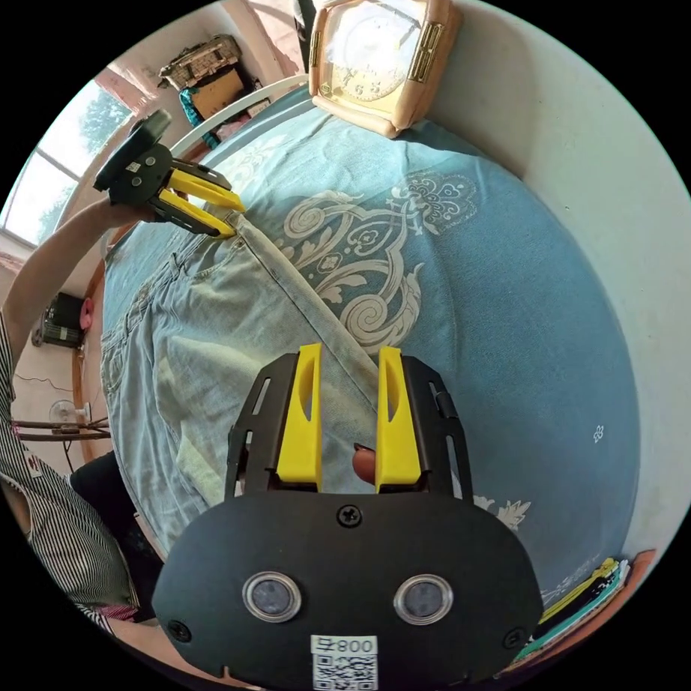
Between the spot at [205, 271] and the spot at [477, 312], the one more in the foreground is the spot at [477, 312].
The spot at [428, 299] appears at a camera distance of 10 in.
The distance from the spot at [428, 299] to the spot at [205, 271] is 16 in.
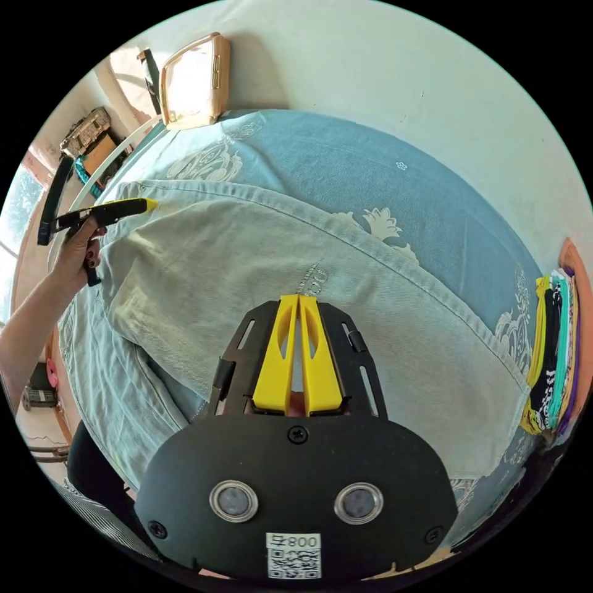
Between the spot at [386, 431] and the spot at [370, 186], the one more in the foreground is the spot at [386, 431].
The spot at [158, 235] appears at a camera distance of 11 in.
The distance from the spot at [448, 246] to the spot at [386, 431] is 14 in.
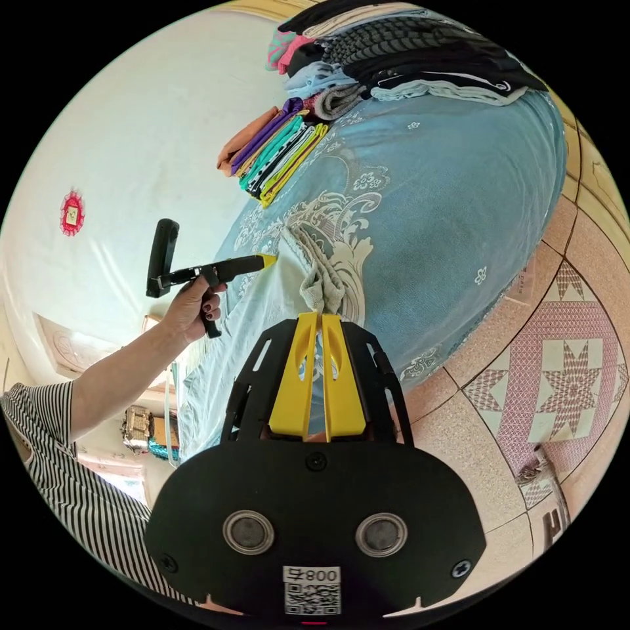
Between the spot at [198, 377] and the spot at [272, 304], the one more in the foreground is the spot at [272, 304].
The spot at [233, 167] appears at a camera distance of 20 in.
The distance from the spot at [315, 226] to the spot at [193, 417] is 38 in.
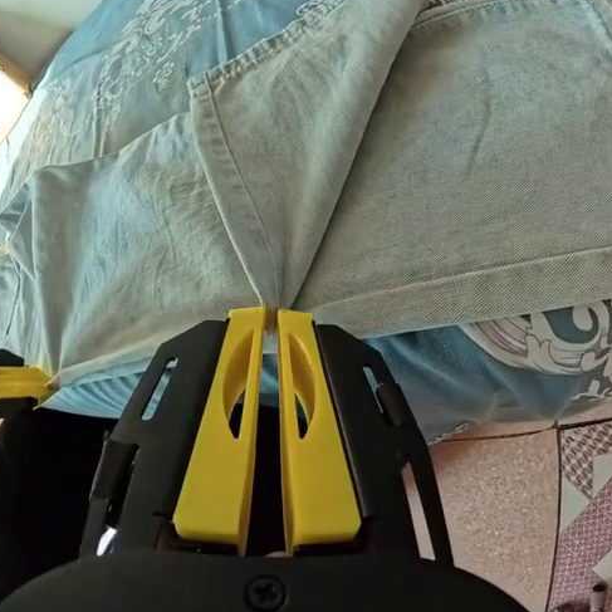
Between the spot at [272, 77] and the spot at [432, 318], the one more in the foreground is the spot at [432, 318].
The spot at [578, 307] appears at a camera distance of 7 in.
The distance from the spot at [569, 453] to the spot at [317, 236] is 33 in.
